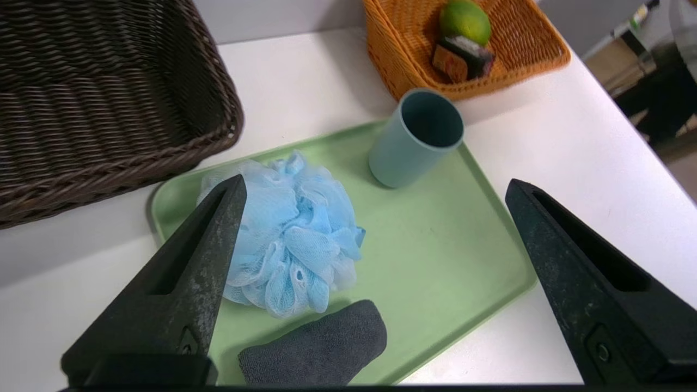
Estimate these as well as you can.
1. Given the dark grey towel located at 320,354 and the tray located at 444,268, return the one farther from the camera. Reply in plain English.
Of the two, the dark grey towel located at 320,354 and the tray located at 444,268, the farther is the tray.
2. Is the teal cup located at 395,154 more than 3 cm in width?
Yes
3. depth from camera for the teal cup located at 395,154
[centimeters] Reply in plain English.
The teal cup located at 395,154 has a depth from the camera of 36.2 cm.
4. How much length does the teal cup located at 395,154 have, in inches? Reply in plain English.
In the real world, the longest dimension of the teal cup located at 395,154 is about 4.4 in.
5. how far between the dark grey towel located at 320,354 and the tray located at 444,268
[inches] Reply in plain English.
From the dark grey towel located at 320,354 to the tray located at 444,268 it is 7.2 in.
